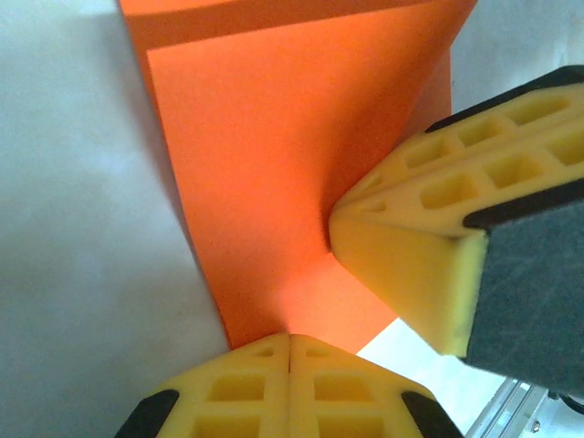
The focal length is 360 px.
The distance between the lens and the spot at pixel column 350, row 79 is 8 centimetres.
In camera coordinates, the spot at pixel column 284, row 145 has a depth of 8 centimetres.
The 3D distance between the spot at pixel column 355, row 35 and the spot at pixel column 190, row 173 comes to 5 centimetres.
